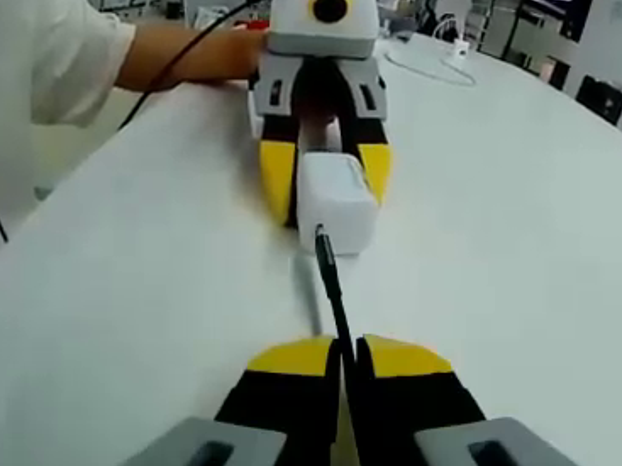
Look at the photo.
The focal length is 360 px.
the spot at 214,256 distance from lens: 0.171m.
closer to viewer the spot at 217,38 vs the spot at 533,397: The spot at 533,397.
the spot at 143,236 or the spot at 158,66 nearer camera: The spot at 143,236.
